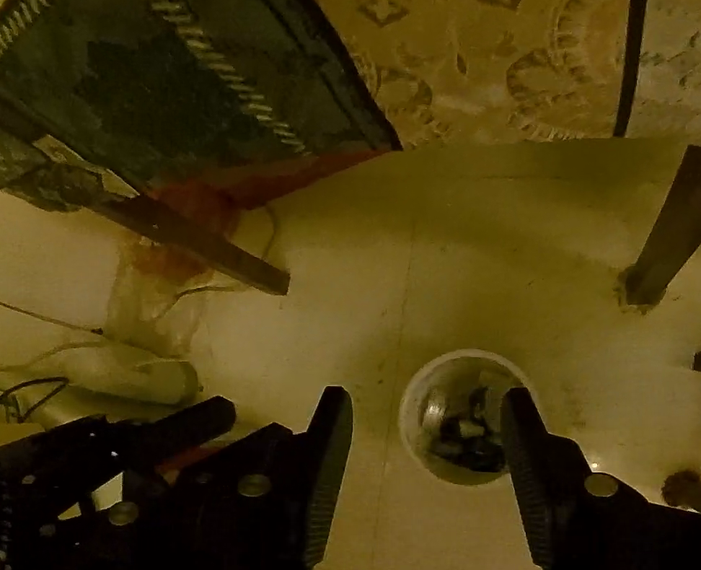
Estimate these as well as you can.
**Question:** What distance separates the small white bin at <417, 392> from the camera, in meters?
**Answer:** 0.572m

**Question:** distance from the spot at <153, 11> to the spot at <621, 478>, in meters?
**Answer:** 0.760m

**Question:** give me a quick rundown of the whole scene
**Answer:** It's a dim, yellowish view down at a pale floor, with black gripper fingers along the bottom edge and a round container holding small items near them. Dark wooden legs stand on both sides, and cords and a pale bottle-like object lie on the left. Patterned fabric fills much of the top, dark green at left and yellowish-beige at right.

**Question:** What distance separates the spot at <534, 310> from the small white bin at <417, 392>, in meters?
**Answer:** 0.257m

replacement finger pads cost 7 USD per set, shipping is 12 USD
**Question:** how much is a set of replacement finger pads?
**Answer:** A set costs 7 USD.

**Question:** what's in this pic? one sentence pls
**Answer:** A dark two-fingered gripper is held over a pale floor with a round white container, some wooden legs and patterned fabric in view.

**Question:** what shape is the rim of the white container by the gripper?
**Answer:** The rim is round.

